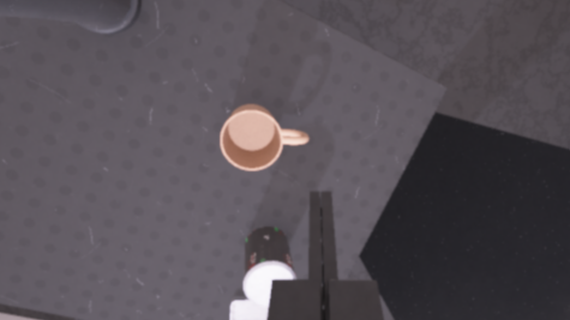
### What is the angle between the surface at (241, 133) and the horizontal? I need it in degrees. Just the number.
0

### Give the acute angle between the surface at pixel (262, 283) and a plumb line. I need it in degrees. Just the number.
90

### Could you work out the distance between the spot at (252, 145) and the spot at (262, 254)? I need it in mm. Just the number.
163

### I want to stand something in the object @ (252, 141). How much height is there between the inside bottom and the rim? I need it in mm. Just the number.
83

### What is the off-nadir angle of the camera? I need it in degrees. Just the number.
18

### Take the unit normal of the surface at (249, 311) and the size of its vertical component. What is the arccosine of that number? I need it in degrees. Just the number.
0

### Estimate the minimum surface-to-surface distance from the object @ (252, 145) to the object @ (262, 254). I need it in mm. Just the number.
128

